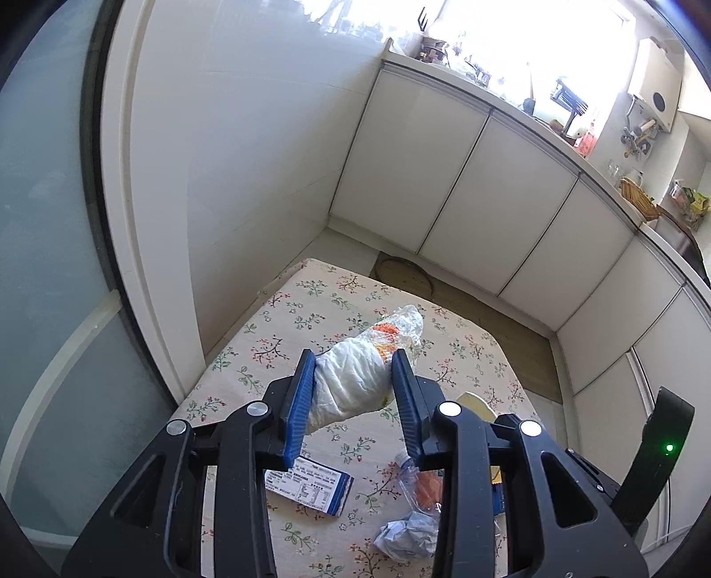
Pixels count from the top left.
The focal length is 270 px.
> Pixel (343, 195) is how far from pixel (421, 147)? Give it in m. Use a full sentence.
The estimated distance from pixel (343, 195) to pixel (421, 147) is 0.360 meters.
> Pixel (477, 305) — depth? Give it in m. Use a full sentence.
Measured from the camera, pixel (477, 305) is 1.120 meters away.
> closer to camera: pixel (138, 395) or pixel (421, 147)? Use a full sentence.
Of pixel (138, 395) and pixel (421, 147), the one in front from the camera's view is pixel (138, 395).
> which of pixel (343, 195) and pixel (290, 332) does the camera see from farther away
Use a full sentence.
In terms of distance to the camera, between pixel (343, 195) and pixel (290, 332) the larger belongs to pixel (343, 195).
